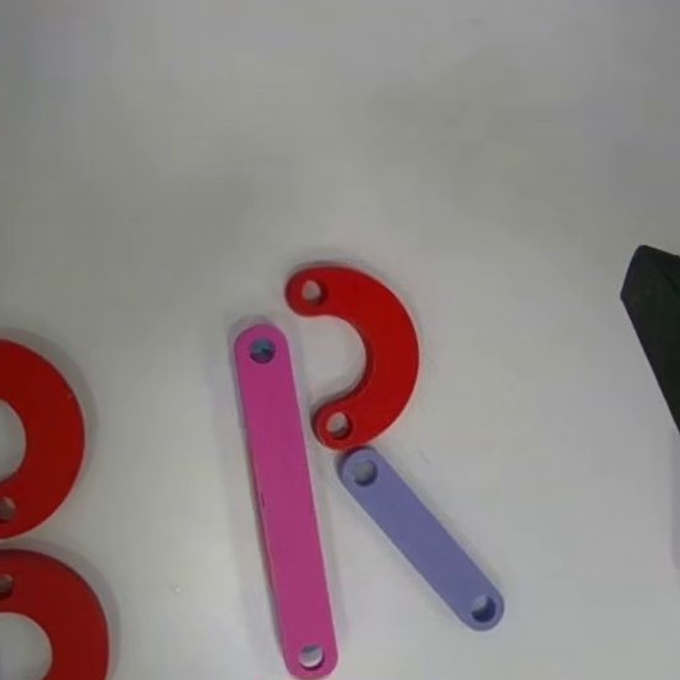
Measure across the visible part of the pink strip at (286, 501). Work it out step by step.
Actual span ≈ 13.2 cm
Opposite edges: (257, 324), (315, 679)
Apparent span = √((315 − 257)² + (679 − 324)²) = 360 px
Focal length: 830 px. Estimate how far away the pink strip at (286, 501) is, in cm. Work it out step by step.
Distance from the camera = focal length × actual span ÷ apparent span = 830 × 13.2 ÷ 360 = 30.4 cm
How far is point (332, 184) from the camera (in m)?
0.314
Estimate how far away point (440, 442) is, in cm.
31.8
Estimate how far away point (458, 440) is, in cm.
31.9
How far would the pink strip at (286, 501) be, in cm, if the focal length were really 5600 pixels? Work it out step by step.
Distance from the camera = focal length × actual span ÷ apparent span = 5600 × 13.2 ÷ 360 = 205.3 cm
